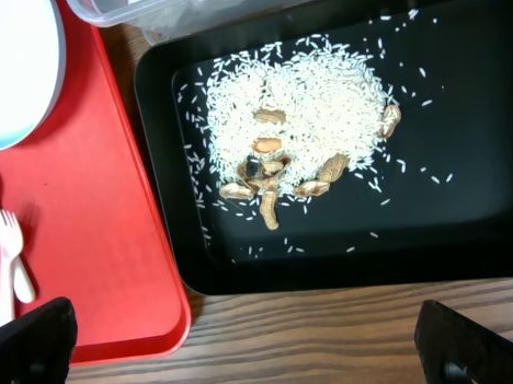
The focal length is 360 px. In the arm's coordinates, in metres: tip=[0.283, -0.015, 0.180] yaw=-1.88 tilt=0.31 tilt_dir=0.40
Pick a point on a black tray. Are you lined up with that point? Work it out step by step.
Black tray: pixel (501, 223)
Going straight down, the gripper lands at: (296, 185)
Error right in the picture ≈ 0.143 m
Error up in the picture ≈ -0.020 m
Picture right, in the arm's axes = (cos(yaw), sin(yaw)) = (cos(-1.88), sin(-1.88)) = (-0.304, -0.953)
Picture up, in the arm's axes = (-sin(yaw), cos(yaw)) = (0.953, -0.304)
Move = error right * picture right + error up * picture up = 0.143 * (-0.304, -0.953) + (-0.020) * (0.953, -0.304) = (-0.063, -0.130) m
New position = tip + move = (0.283, -0.015) + (-0.063, -0.130) = (0.220, -0.145) m
Distance to move = sqrt((-0.063)^2 + (-0.130)^2) = 0.144 m
Lined up (within 0.02 m)? 0.144 >= 0.02, so no
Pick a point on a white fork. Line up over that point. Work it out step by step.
White fork: pixel (9, 232)
Going straight down, the gripper lands at: (296, 185)
Error right in the picture ≈ -0.278 m
Error up in the picture ≈ -0.059 m
Picture right, in the arm's axes = (cos(yaw), sin(yaw)) = (cos(-1.88), sin(-1.88)) = (-0.304, -0.953)
Picture up, in the arm's axes = (-sin(yaw), cos(yaw)) = (0.953, -0.304)
Move = error right * picture right + error up * picture up = -0.278 * (-0.304, -0.953) + (-0.059) * (0.953, -0.304) = (0.028, 0.283) m
New position = tip + move = (0.283, -0.015) + (0.028, 0.283) = (0.311, 0.268) m
Distance to move = sqrt(0.028^2 + 0.283^2) = 0.284 m
Lined up to begin with (within 0.02 m)? 0.284 >= 0.02, so no
